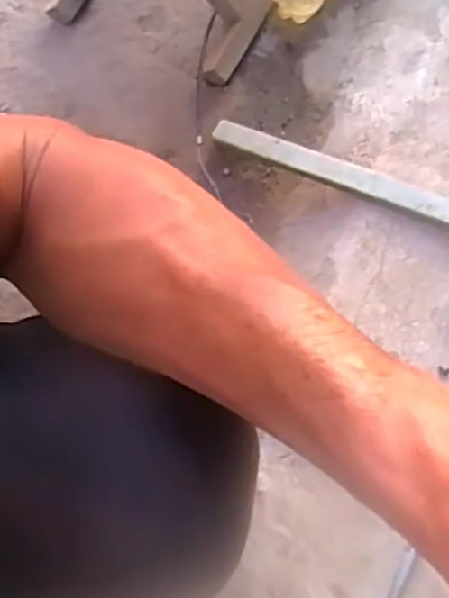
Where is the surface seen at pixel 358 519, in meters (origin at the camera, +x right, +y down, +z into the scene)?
(0.106, 0.174, 0.595)

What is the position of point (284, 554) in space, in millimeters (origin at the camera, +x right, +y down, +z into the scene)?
(46, 202, 593)

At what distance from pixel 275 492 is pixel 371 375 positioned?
413 millimetres

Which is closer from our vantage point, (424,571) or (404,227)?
(424,571)

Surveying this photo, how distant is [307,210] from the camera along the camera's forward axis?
72.9 cm

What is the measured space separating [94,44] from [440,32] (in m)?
0.417

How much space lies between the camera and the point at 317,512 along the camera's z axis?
1.975ft

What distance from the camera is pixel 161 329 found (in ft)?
0.896

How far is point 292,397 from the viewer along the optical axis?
23.4cm

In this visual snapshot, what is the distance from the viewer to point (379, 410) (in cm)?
21.4

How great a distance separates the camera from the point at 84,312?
0.992 feet

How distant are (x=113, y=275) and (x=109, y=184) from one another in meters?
0.044

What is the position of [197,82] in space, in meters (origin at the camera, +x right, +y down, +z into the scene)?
(-0.032, -0.264, 0.815)

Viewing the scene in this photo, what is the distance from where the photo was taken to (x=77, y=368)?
1.010 ft

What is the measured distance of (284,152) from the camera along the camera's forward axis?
0.739m

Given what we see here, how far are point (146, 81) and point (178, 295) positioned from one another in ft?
2.101

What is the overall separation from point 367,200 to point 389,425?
51.6 cm

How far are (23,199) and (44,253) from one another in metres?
0.026

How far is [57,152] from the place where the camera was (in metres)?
0.307
